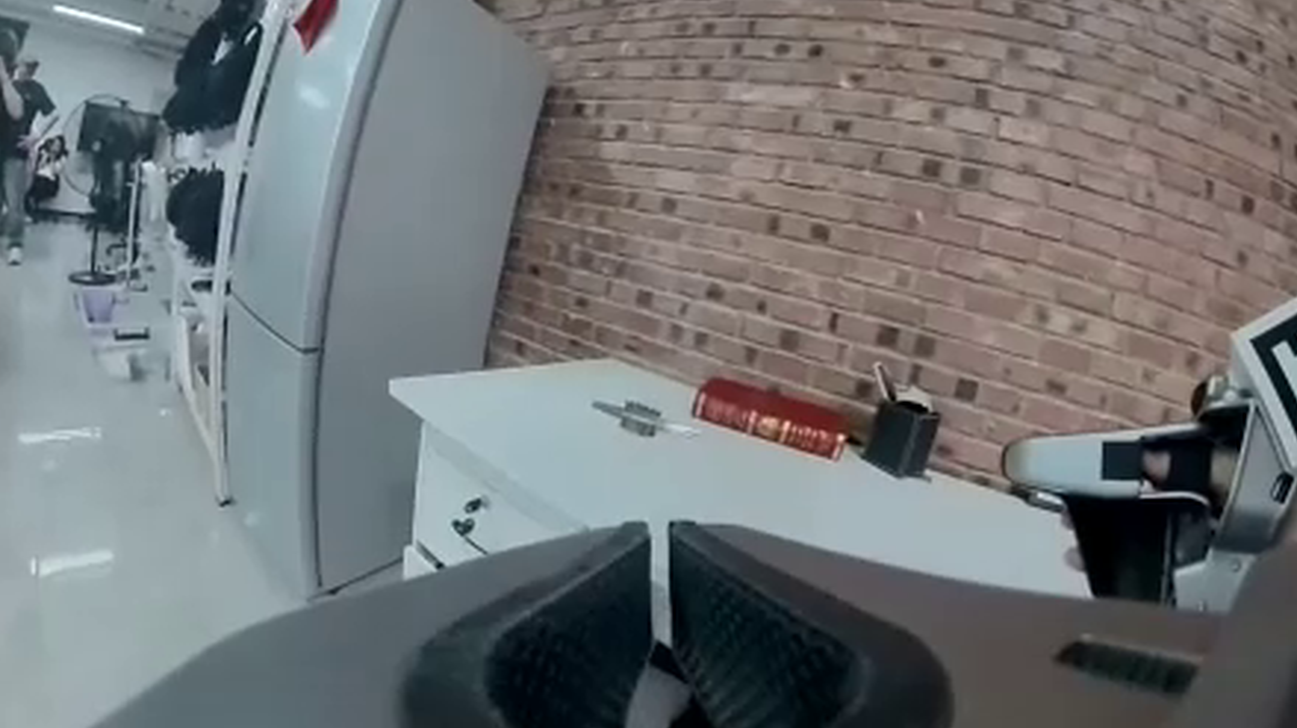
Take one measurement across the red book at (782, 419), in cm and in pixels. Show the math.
Real size ~ 26.4 cm
Opposite edges: (697, 392), (843, 438)
Apparent size = sqrt((843 - 697)**2 + (438 - 392)**2) = 153 px
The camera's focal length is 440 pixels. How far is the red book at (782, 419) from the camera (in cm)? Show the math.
Distance = focal length * real size / apparent size = 440 * 26.4 / 153 = 75.9 cm
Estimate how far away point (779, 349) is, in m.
0.920
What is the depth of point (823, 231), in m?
0.881
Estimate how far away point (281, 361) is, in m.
0.778
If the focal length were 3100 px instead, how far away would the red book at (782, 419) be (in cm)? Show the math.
Distance = focal length * real size / apparent size = 3100 * 26.4 / 153 = 534.9 cm
